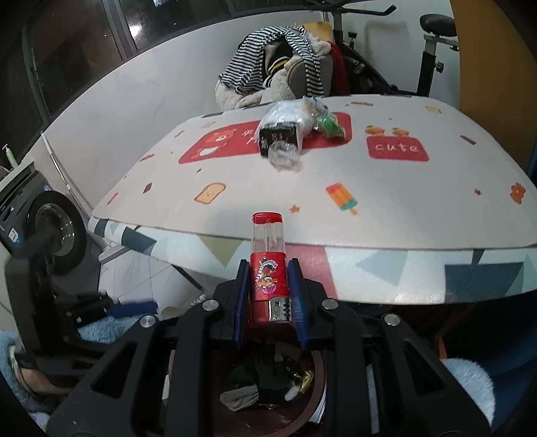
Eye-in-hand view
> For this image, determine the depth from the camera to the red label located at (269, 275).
Around 12 centimetres
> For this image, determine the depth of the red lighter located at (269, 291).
Around 11 centimetres
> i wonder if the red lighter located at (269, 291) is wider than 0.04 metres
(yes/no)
No
